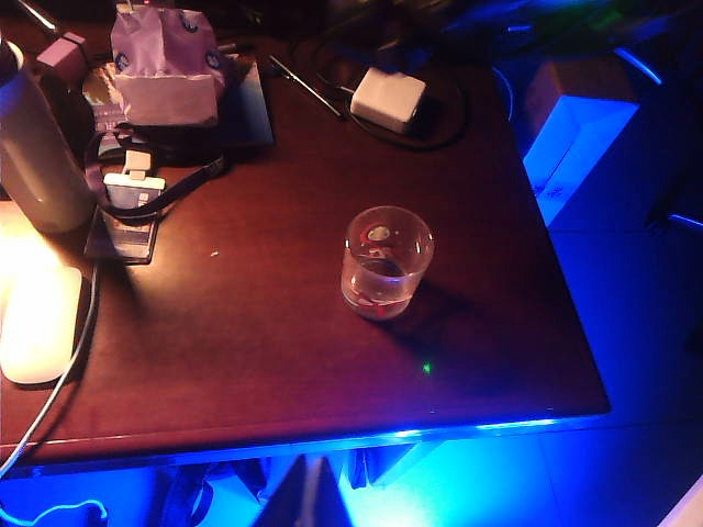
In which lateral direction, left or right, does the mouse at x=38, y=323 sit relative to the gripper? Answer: Left.
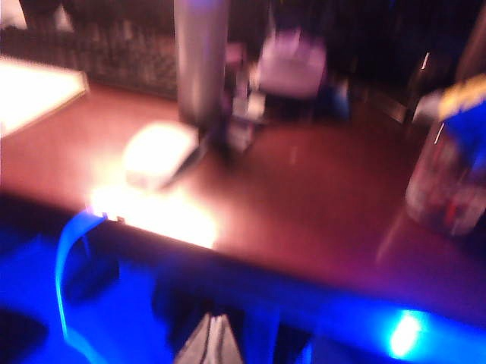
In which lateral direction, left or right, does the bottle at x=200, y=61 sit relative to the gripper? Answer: Left.
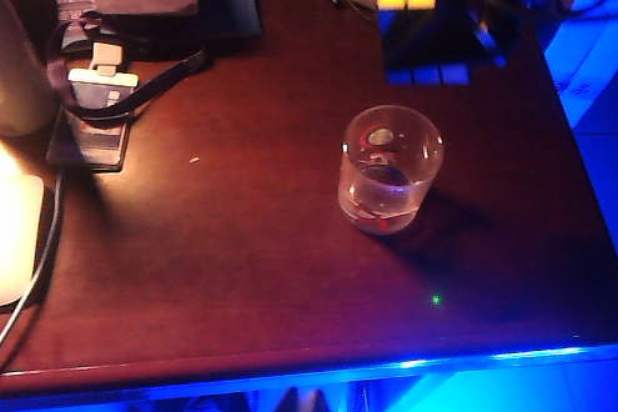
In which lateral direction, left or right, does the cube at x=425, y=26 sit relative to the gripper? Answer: Right.
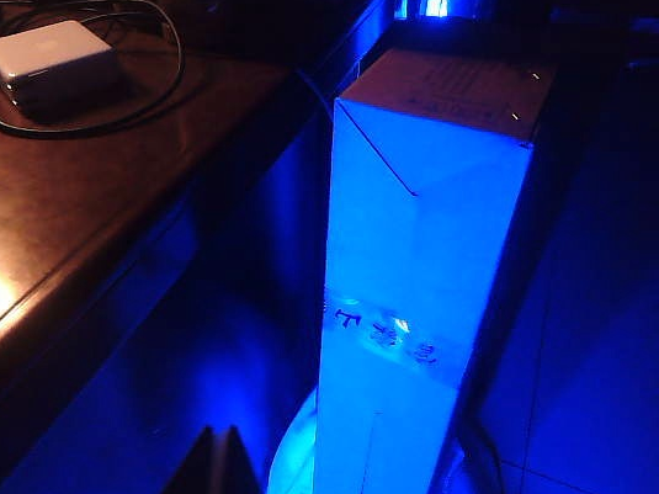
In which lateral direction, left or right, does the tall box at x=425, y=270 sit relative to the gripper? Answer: Right.
